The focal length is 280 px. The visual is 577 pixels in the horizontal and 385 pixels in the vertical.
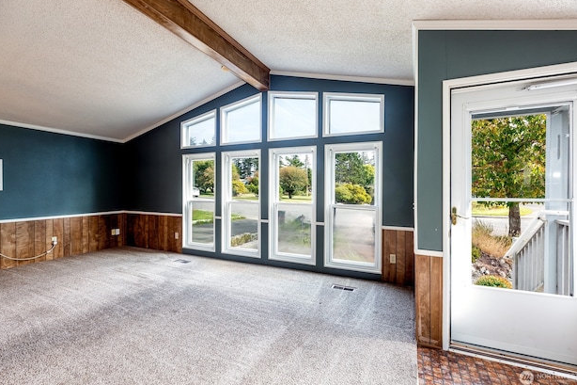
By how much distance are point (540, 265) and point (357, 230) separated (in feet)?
7.04

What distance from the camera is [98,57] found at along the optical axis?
330 centimetres

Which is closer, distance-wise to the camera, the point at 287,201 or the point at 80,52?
the point at 80,52

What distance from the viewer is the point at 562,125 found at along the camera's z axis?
210 cm

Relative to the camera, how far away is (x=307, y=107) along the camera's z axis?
14.4ft

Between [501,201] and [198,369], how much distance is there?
2638 mm

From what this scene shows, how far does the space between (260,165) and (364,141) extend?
5.63ft

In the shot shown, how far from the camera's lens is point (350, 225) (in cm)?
415

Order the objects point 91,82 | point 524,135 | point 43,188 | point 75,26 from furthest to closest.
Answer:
point 43,188 > point 91,82 > point 75,26 > point 524,135

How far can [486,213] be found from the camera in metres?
2.29

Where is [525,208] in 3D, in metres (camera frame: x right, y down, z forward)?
(1.85, 0.12, 2.19)

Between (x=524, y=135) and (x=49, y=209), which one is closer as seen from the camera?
(x=524, y=135)

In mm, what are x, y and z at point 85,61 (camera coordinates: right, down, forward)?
(-2401, -1549, 3336)

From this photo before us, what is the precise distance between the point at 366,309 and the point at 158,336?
2.05 meters

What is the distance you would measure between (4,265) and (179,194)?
2.87 m

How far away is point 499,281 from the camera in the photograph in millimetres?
2248

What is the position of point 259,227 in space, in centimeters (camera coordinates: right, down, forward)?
(-48, 59, 473)

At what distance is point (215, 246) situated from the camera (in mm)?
5163

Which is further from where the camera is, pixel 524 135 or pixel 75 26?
pixel 75 26

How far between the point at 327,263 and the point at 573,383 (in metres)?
2.71

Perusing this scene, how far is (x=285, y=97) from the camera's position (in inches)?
181

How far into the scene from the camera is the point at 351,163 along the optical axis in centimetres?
412

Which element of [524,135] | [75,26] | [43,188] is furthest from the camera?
[43,188]
